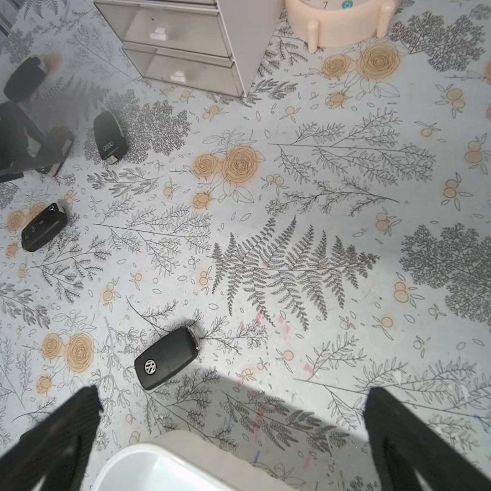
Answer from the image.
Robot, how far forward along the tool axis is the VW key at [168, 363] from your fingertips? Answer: 0.126 m
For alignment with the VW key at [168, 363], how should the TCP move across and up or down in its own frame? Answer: left 0.061 m; down 0.123 m
